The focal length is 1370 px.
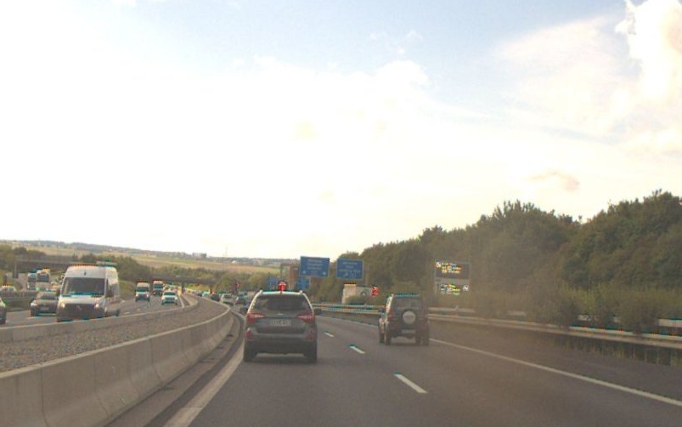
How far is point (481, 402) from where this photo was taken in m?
20.9

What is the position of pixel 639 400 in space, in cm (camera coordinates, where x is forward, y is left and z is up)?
(2168, -476, -282)

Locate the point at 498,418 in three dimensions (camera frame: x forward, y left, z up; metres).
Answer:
(18.36, -2.12, -2.62)

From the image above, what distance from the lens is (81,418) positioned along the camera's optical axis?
1522 centimetres

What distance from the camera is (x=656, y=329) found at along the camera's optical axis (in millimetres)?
39160

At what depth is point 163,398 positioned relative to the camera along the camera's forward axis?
70.7 feet

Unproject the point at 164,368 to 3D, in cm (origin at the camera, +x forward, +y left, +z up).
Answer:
(2485, 322, -269)

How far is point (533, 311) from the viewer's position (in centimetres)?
5496

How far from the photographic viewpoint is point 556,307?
49.9 m

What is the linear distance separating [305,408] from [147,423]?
2.90m

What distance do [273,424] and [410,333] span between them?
102 feet

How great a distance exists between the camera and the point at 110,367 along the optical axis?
18145mm

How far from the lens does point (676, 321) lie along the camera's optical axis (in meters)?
37.4

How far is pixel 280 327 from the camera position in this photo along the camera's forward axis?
1270 inches
